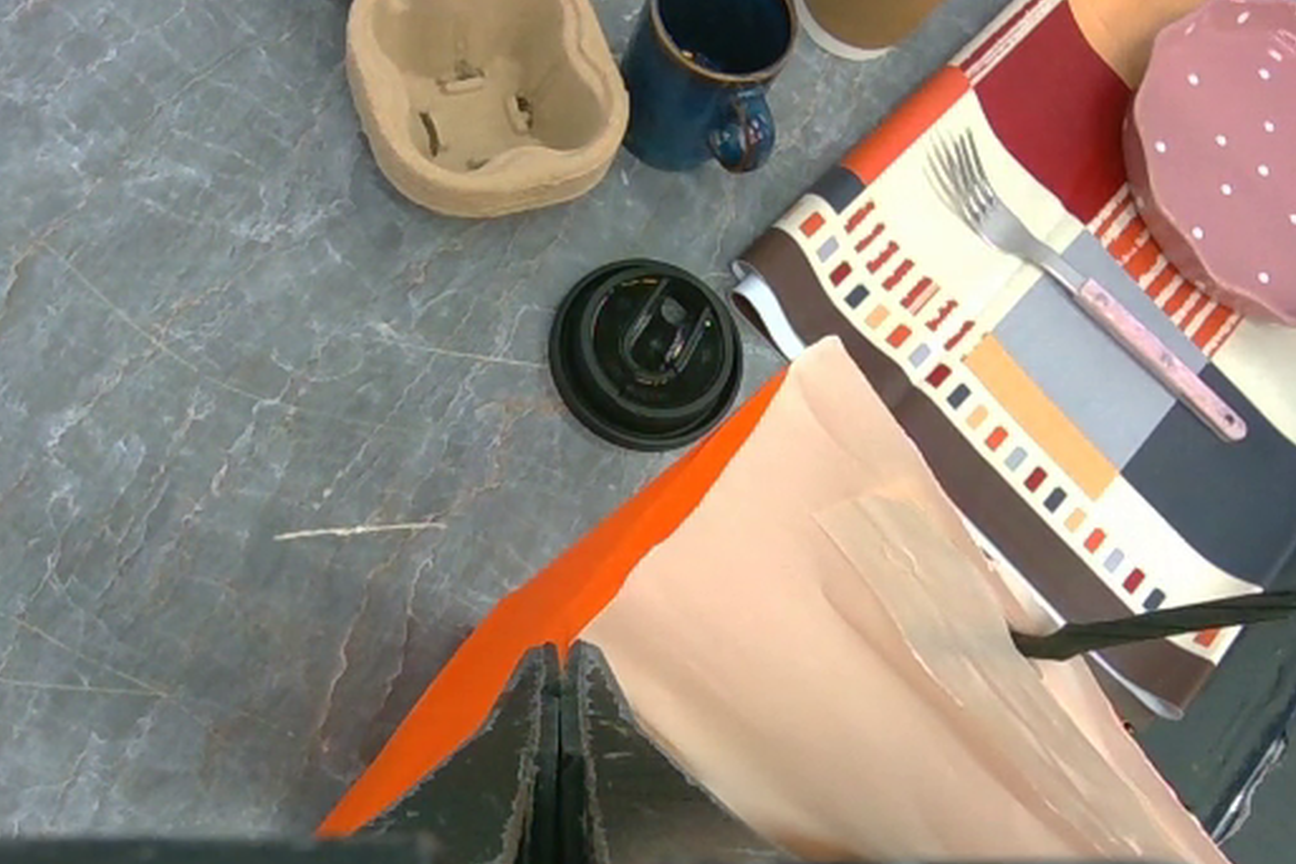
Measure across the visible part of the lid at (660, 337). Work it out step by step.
True size: about 8.5 cm
Opposite edges: (580, 418), (709, 289)
Size in the image = sqrt((709 - 580)^2 + (418 - 289)^2) = 182 px
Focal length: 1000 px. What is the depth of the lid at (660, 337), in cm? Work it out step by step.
Depth = focal length * true size / size in the image = 1000 * 8.5 / 182 = 46.7 cm
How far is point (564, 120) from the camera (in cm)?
42.3
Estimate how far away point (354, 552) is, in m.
0.41
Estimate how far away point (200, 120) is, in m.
0.43
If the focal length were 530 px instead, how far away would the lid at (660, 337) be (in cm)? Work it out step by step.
Depth = focal length * true size / size in the image = 530 * 8.5 / 182 = 24.8 cm
